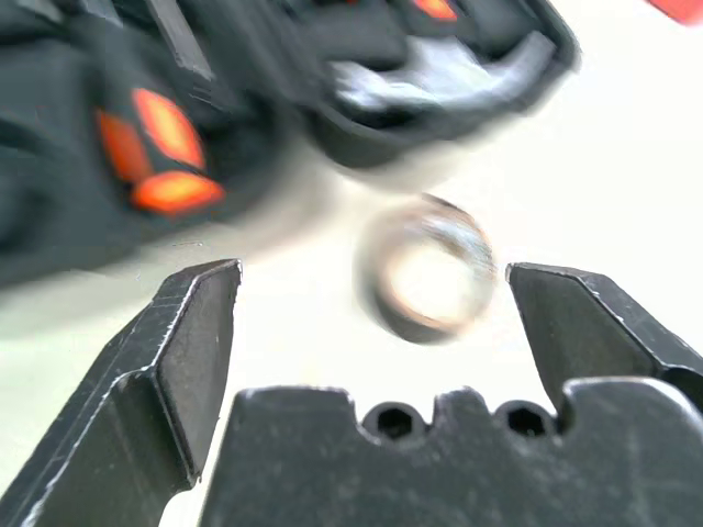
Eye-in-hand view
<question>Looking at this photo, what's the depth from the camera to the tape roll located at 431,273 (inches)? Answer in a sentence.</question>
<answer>From the viewpoint of this photo, the tape roll located at 431,273 is 6.7 inches away.</answer>
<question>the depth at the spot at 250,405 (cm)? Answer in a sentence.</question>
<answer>The depth of the spot at 250,405 is 5.1 centimetres.</answer>
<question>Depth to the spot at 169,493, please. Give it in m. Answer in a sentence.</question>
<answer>Seen from the camera, the spot at 169,493 lies at a depth of 0.065 metres.</answer>
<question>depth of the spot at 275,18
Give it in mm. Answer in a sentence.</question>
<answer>The spot at 275,18 appears at a camera distance of 184 millimetres.</answer>
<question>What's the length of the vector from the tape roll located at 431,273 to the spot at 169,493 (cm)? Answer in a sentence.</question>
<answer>The tape roll located at 431,273 and the spot at 169,493 sit about 12.4 centimetres from each other.</answer>
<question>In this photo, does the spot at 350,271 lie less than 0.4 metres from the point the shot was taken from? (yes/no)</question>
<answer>Yes.</answer>
